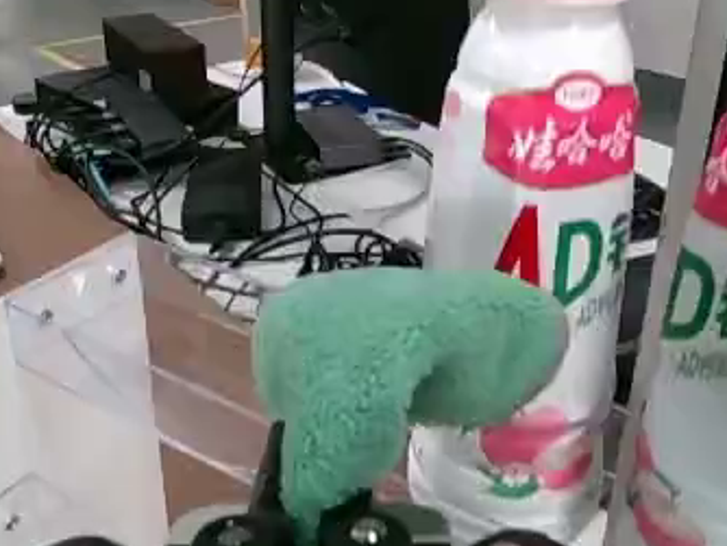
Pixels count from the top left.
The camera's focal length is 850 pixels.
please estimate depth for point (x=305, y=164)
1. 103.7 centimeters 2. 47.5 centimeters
1
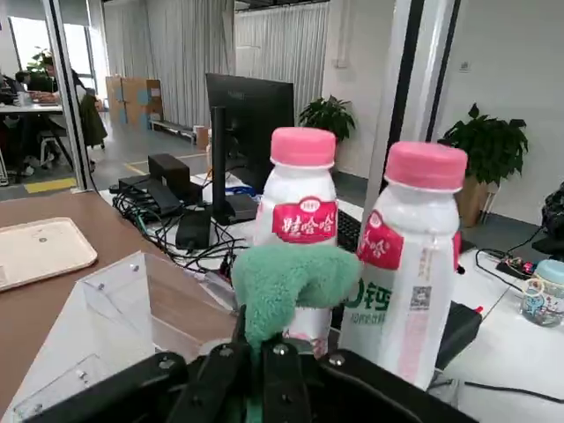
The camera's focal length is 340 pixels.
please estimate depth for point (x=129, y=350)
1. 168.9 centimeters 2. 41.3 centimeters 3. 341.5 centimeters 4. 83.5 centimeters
2
